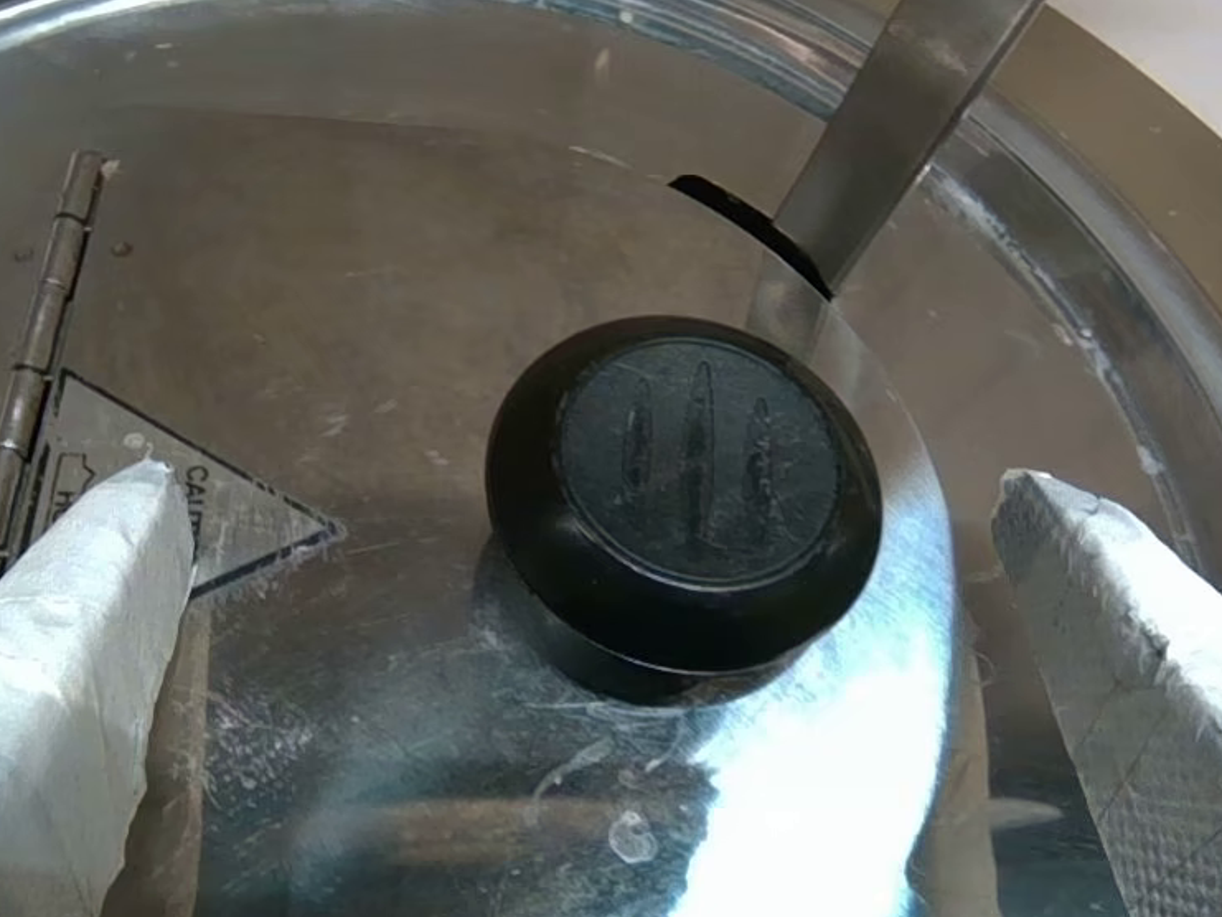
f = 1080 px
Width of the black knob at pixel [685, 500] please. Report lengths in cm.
4.3 centimeters.

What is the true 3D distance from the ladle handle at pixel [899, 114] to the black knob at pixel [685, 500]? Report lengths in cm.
6.9 centimeters.

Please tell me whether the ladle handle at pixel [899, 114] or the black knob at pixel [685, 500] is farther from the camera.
The ladle handle.

